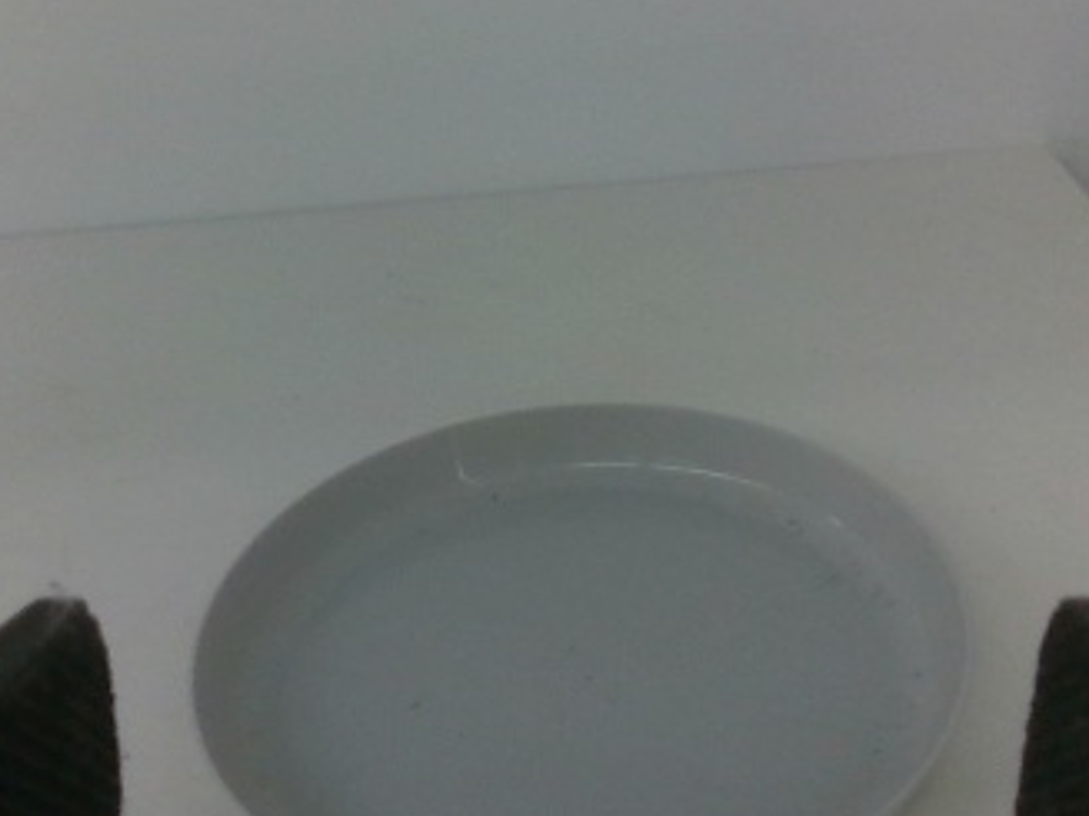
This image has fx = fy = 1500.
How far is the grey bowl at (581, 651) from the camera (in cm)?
35.4
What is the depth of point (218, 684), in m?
0.363
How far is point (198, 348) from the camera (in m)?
0.540
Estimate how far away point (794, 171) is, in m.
0.639
